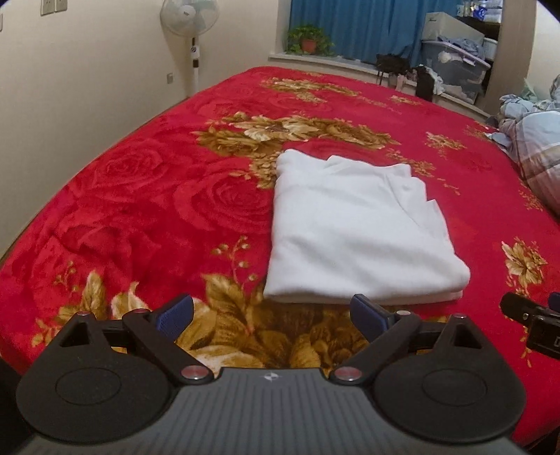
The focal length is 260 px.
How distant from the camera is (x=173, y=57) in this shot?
1.653 meters

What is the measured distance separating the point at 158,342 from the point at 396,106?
128.9 centimetres

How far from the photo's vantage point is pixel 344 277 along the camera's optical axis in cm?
25.9

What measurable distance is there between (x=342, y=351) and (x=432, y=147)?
0.729 metres

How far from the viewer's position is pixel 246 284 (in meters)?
0.277

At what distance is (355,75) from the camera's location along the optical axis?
1750 mm

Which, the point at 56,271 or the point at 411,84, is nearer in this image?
the point at 56,271

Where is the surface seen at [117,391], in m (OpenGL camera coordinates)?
(-0.038, -0.038, -0.046)

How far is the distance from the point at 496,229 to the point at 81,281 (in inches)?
28.50

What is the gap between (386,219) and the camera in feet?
0.997

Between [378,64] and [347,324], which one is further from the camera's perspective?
[378,64]

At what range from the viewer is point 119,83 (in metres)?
1.253

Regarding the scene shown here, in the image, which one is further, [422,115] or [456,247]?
[422,115]

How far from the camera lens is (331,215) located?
301 mm

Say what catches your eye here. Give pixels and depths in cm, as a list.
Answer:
- red flowered bedspread (158, 196): 36.9 cm
- white garment (354, 224): 29.2 cm

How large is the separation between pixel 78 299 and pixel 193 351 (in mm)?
157

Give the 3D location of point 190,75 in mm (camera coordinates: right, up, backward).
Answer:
(-705, 1347, -1836)

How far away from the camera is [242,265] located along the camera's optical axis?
0.967ft
